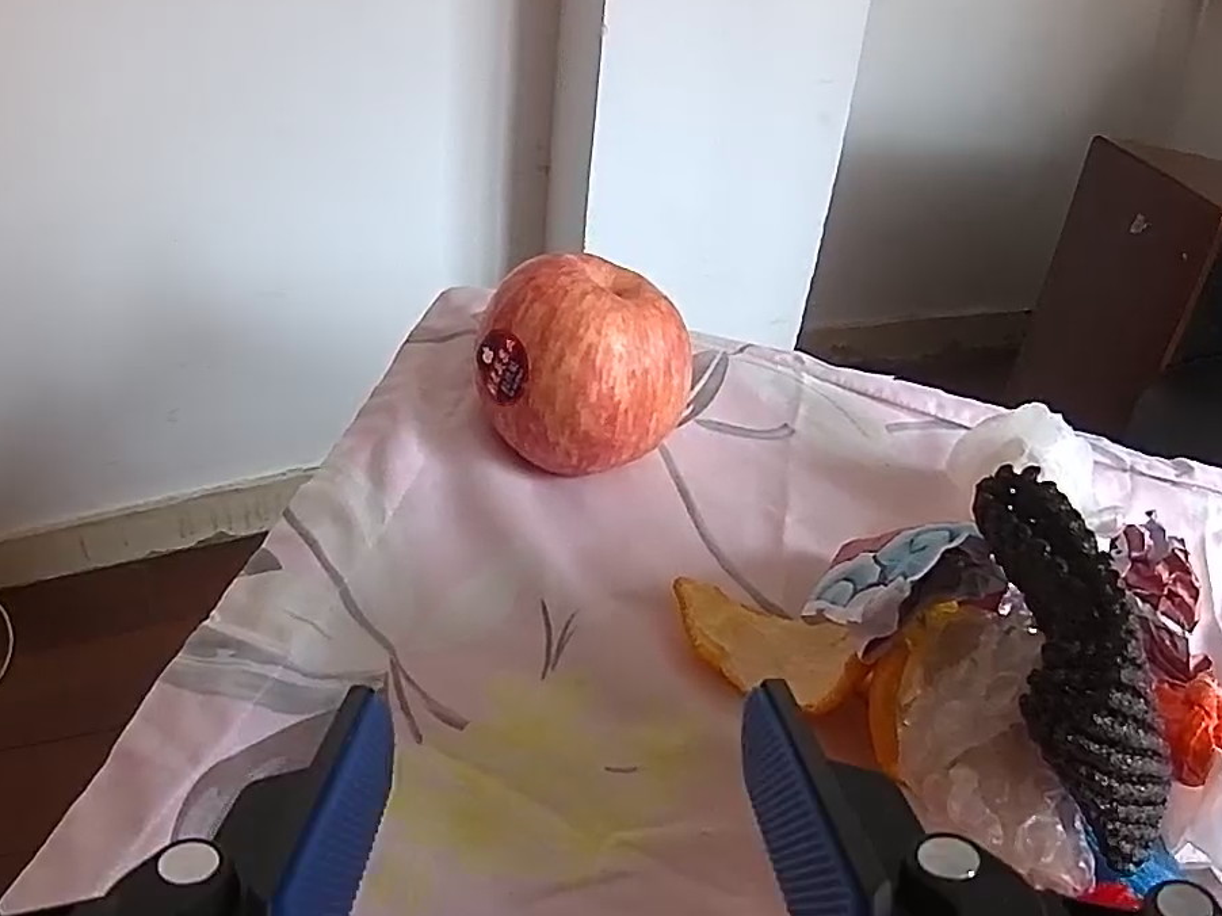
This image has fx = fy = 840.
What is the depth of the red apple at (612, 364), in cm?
30.5
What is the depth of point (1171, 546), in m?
0.245
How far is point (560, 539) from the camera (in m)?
0.292
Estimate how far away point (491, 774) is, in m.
0.223
